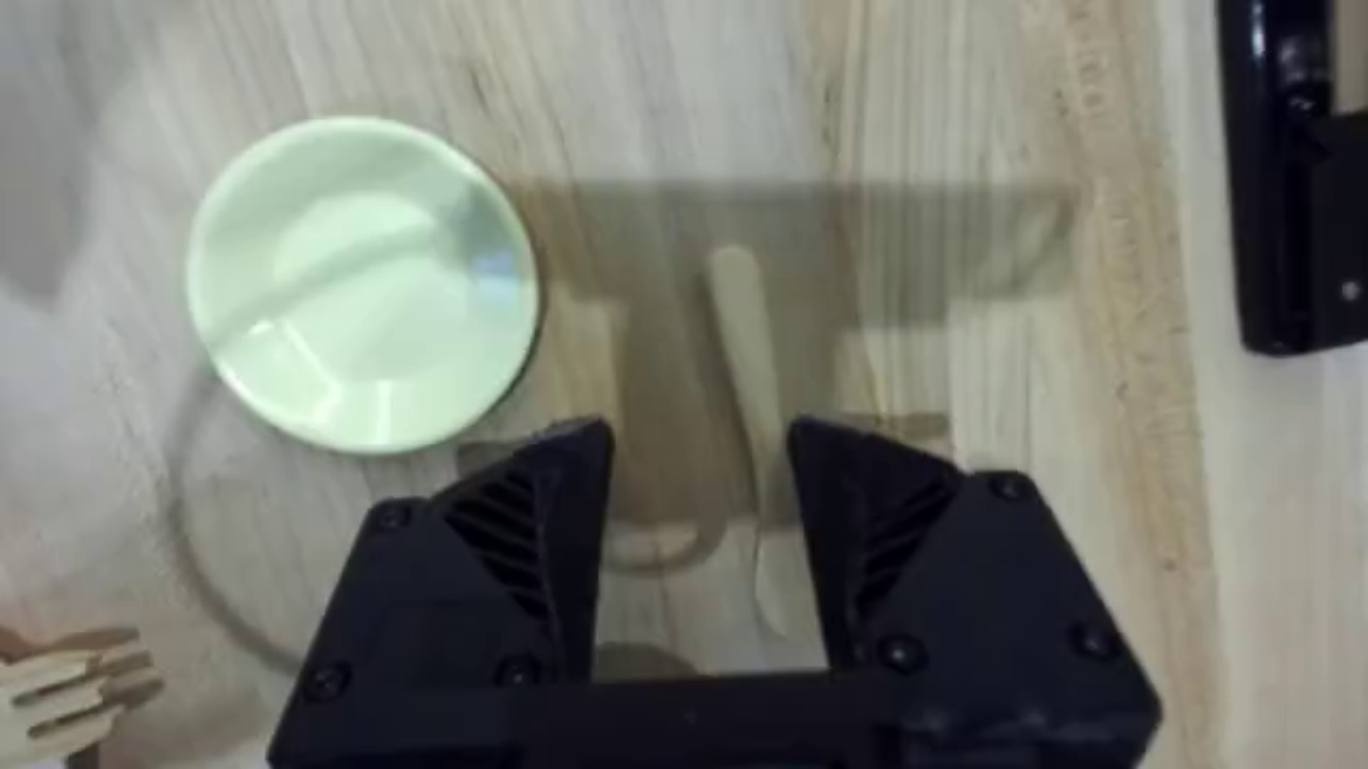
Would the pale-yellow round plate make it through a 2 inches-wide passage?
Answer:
No
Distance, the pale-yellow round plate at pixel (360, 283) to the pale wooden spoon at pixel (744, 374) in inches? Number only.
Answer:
3.9
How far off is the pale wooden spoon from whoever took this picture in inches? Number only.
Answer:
8.2
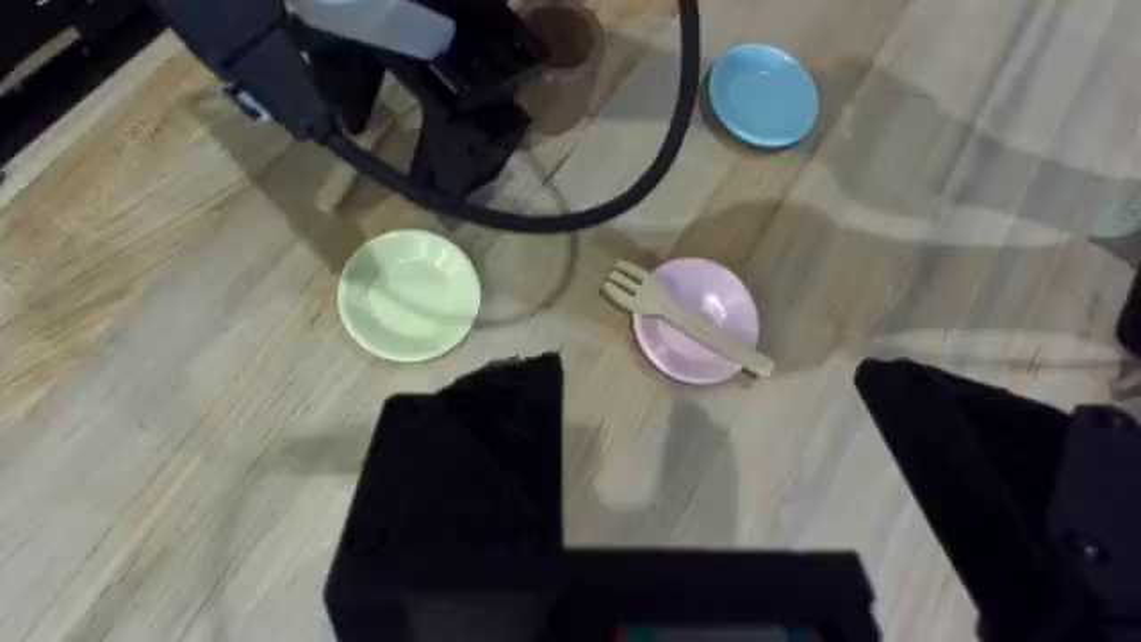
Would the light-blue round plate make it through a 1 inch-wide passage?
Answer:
No
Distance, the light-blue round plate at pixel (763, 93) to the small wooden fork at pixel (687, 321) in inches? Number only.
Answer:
7.2
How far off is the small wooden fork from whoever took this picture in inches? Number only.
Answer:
15.3
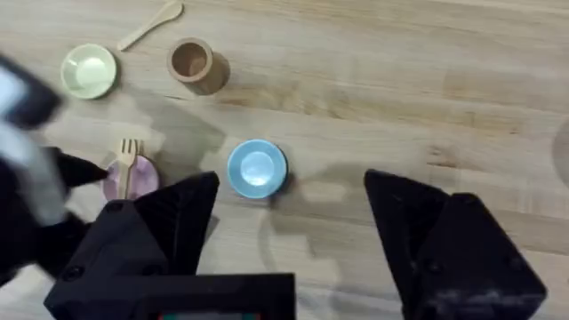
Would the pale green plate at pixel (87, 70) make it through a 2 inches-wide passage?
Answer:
No
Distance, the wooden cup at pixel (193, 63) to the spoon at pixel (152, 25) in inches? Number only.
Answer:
4.0
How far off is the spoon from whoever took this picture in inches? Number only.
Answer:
18.3
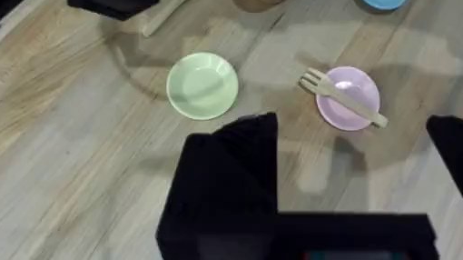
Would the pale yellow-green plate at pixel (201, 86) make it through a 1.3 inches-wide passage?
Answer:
No
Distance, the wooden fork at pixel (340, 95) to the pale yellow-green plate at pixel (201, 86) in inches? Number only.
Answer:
6.4
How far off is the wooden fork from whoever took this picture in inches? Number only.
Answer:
15.3
